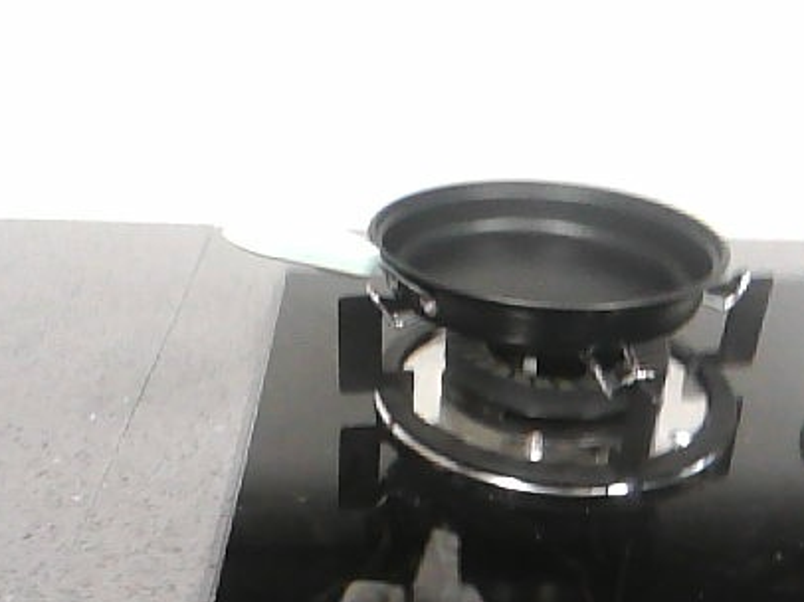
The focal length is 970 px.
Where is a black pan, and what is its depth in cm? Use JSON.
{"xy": [531, 266], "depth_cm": 48.1}
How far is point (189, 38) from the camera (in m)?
0.656
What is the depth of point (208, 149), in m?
0.697
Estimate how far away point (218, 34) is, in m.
0.655
